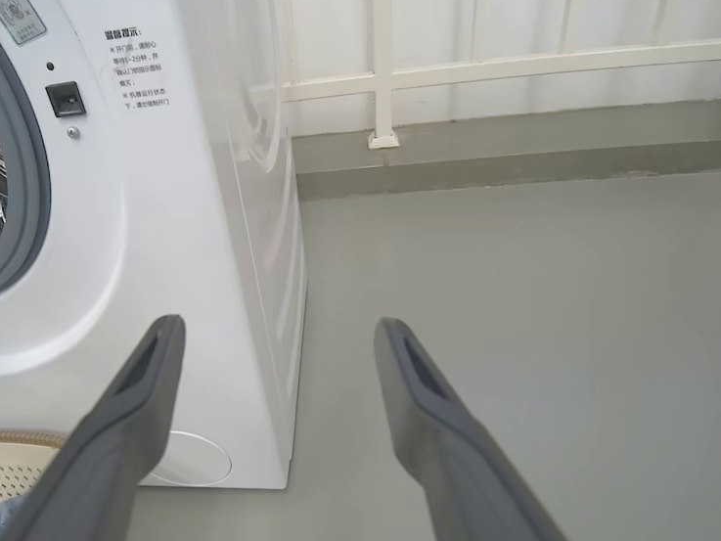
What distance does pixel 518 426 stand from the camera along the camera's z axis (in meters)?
0.589

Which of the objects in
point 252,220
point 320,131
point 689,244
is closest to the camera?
point 252,220

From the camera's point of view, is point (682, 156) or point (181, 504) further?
point (682, 156)

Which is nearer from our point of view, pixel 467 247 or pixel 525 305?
pixel 525 305

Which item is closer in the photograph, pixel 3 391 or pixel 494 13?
pixel 3 391

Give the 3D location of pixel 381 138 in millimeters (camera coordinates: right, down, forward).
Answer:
(43, -288, 1068)

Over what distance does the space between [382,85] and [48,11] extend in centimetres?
83.0

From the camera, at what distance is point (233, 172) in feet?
1.098

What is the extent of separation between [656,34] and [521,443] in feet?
2.988

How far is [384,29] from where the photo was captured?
0.945 m

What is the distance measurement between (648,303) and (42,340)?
0.764 m

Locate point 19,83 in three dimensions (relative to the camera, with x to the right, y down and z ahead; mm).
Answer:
(-221, -122, 271)

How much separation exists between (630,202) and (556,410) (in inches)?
20.49

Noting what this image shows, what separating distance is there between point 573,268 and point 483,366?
0.259m

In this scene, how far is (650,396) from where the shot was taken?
618 mm

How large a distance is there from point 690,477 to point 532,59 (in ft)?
2.641

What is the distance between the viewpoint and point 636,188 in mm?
997

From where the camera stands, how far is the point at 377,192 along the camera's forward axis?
1040mm

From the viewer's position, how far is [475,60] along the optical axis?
1.037 meters

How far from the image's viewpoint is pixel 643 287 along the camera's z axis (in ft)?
2.536

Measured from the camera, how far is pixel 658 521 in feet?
1.640

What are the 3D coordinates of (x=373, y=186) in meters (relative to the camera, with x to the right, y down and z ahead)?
(0.024, -0.177, 1.030)

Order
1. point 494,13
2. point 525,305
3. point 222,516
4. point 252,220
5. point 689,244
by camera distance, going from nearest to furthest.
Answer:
point 252,220 → point 222,516 → point 525,305 → point 689,244 → point 494,13
